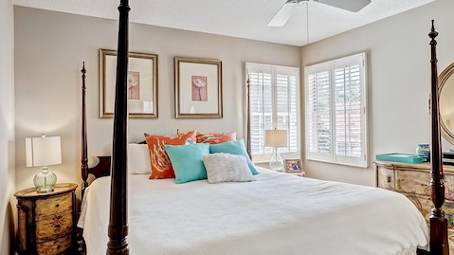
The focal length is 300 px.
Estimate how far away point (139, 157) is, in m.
3.25
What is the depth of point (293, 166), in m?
4.54
